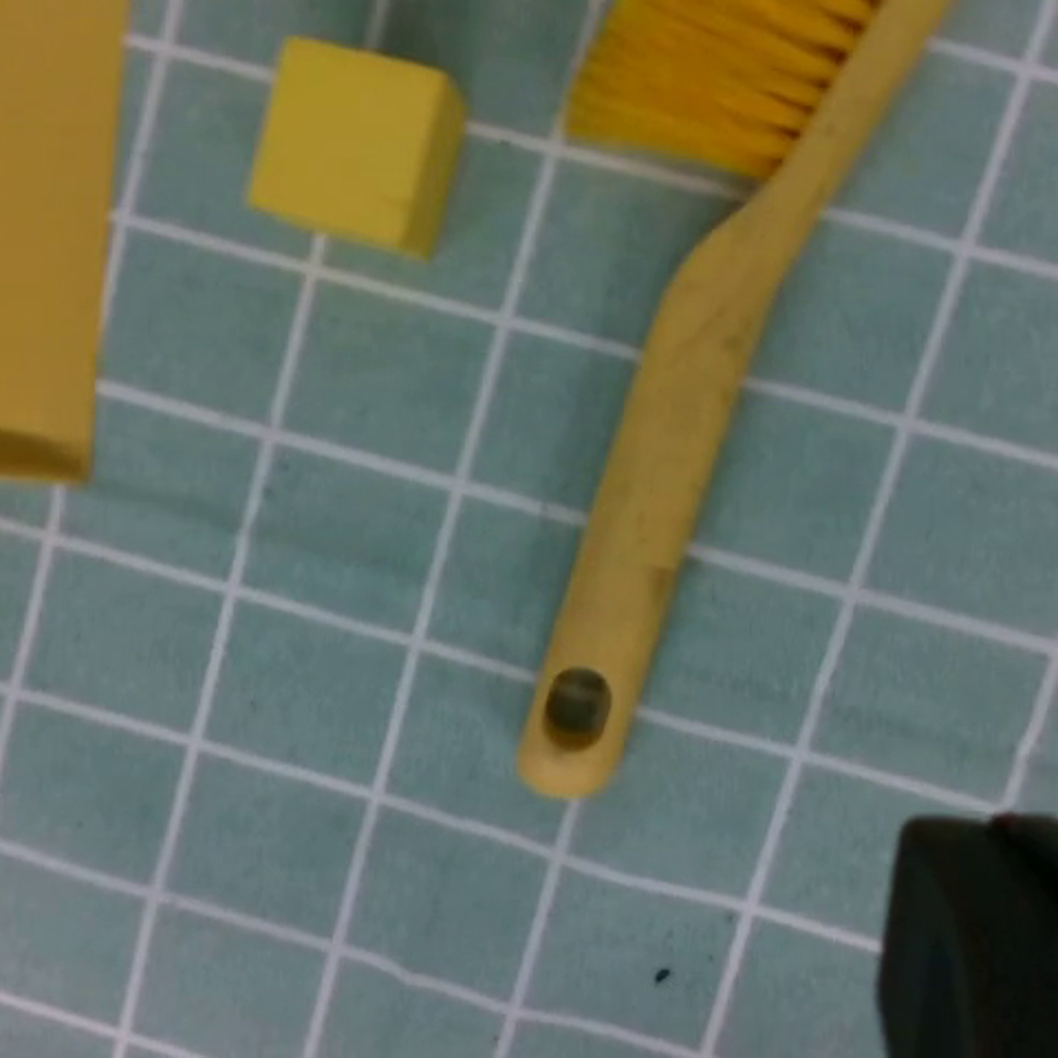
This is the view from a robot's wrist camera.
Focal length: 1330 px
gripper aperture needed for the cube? ~1.7 inches.
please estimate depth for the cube ~11.1 inches.
